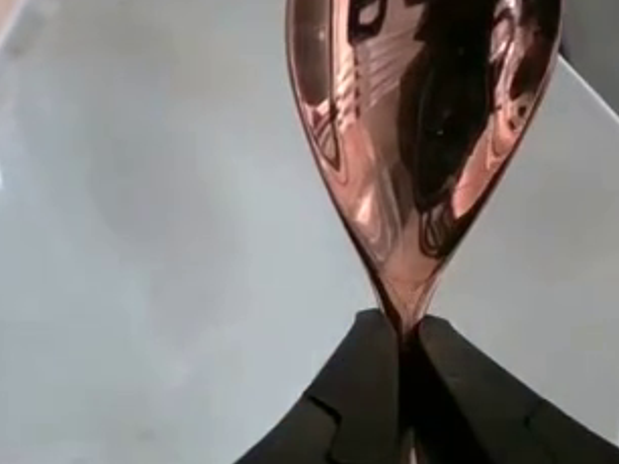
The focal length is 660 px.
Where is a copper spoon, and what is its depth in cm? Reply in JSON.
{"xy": [421, 9], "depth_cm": 9.2}
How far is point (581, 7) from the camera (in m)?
1.848
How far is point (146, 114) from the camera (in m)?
0.165
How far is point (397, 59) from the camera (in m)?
0.093
